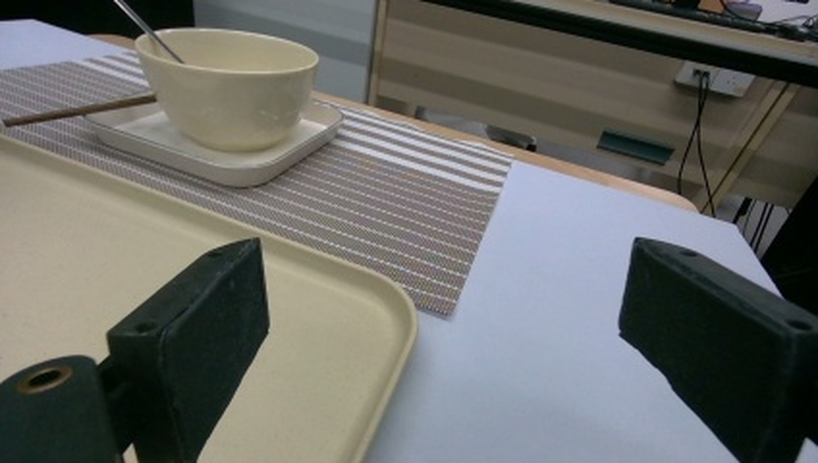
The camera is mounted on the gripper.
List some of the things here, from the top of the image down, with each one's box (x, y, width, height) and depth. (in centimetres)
1. cream bowl: [135, 29, 183, 123]; 26.0 cm
2. striped placemat: [0, 52, 511, 264]; 29.5 cm
3. white power outlet: [675, 62, 79, 34]; 110.7 cm
4. brown chopstick: [2, 95, 154, 32]; 31.1 cm
5. beige tray: [85, 100, 258, 87]; 31.3 cm
6. beige tray: [0, 137, 417, 324]; 20.1 cm

